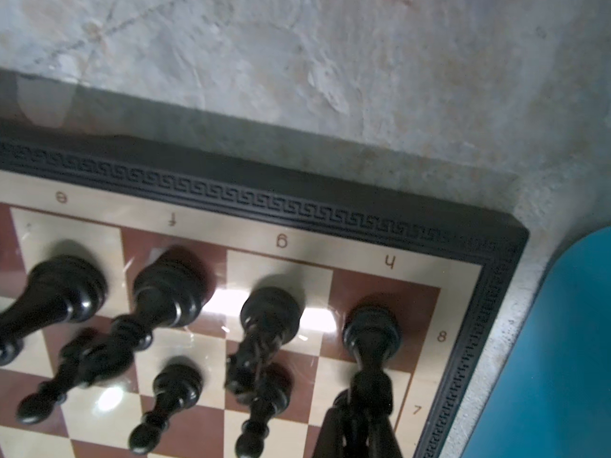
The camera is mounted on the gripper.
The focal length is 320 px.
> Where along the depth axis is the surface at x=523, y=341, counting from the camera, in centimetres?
around 9.9 cm
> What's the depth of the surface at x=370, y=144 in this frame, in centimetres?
around 9.4 cm
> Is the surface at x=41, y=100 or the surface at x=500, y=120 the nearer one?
the surface at x=500, y=120
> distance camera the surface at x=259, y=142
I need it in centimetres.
around 10.0 cm
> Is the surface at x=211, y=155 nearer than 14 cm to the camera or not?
yes
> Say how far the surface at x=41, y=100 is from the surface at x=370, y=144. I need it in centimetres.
around 9.8 cm
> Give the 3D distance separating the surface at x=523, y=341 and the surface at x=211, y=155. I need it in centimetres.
around 11.6 cm
